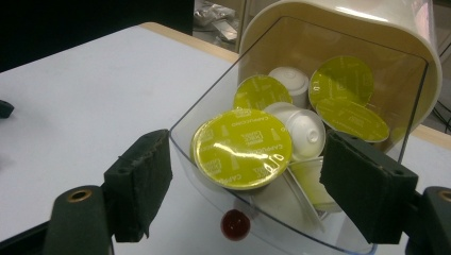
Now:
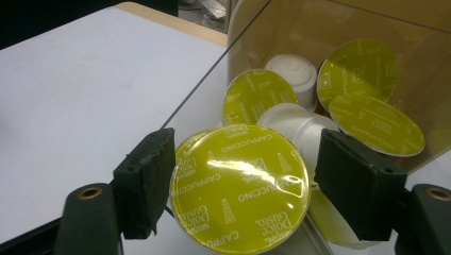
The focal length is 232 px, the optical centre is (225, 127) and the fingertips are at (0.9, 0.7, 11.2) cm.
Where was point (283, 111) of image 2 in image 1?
[280, 107]
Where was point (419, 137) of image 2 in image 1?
[385, 131]
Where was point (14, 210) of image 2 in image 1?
[50, 188]
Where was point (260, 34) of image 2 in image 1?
[264, 50]
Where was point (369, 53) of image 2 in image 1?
[349, 67]
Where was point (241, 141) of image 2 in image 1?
[245, 119]
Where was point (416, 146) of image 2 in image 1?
[381, 136]
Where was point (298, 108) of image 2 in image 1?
[292, 106]
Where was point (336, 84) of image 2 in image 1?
[324, 90]
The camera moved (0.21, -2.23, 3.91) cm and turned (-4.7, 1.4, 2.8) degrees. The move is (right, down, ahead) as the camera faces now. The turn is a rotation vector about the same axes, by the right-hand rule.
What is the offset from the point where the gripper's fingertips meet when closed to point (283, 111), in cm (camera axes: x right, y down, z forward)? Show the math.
In image 1: (280, 107)
Lens distortion: small
Corrected for the turn = (280, 107) rotated by (4.7, -1.4, -2.8) degrees = (273, 85)
Parallax in y = 85 - 111 = -26 px
Pixels from centre = 85 - 127 = -42 px
Depth = (focal length * move down - pixels from centre * move ahead) / parallax = (232 * (-2.23) - (-42) * 3.91) / (-26) = (-517.36 - (-164.22)) / (-26) = -353.14 / (-26) = 13.6 cm
Right of the camera = (x - centre x) * depth / focal length = (283 - 225) * 13.6 / 232 = 3.4 cm
Down from the camera = (y - centre y) * depth / focal length = (111 - 127) * 13.6 / 232 = -0.9 cm
From the fingertips = (right, down, depth) - fingertips = (3.4, -0.9, 13.6) - (0.9, 0.7, 11.2) = (2.5, -1.6, 2.4) cm
Between the fingers? no
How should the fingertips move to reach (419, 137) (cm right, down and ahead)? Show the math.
In image 1: (385, 131)
Lens distortion: small
Corrected for the turn = (385, 131) rotated by (4.7, -1.4, -2.8) degrees = (377, 104)
Parallax in x = 377 - 419 = -42 px
Pixels from centre = 377 - 225 = 152 px
Depth = (focal length * move right - pixels from centre * move ahead) / parallax = (232 * 0.21 - 152 * 3.91) / (-42) = (48.72 - 594.32) / (-42) = -545.6 / (-42) = 13.0 cm
Right of the camera = (x - centre x) * depth / focal length = (419 - 225) * 13.0 / 232 = 10.9 cm
Down from the camera = (y - centre y) * depth / focal length = (137 - 127) * 13.0 / 232 = 0.6 cm
From the fingertips = (right, down, depth) - fingertips = (10.9, 0.6, 13.0) - (0.9, 0.7, 11.2) = (10.0, -0.1, 1.8) cm
Between the fingers? no
